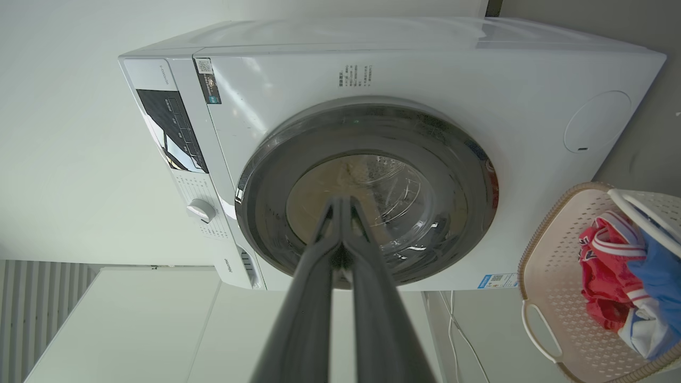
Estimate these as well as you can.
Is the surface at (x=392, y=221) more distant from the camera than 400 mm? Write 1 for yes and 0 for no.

1

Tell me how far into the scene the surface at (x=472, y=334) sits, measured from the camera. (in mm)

About 1058 mm from the camera.

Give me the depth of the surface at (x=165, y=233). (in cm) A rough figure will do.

Roughly 142 cm.

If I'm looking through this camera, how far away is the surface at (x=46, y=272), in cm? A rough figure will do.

Its depth is about 163 cm.

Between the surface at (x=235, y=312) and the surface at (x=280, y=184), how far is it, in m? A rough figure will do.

The distance is about 1.18 m.

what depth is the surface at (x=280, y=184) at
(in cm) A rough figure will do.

Close to 46 cm.

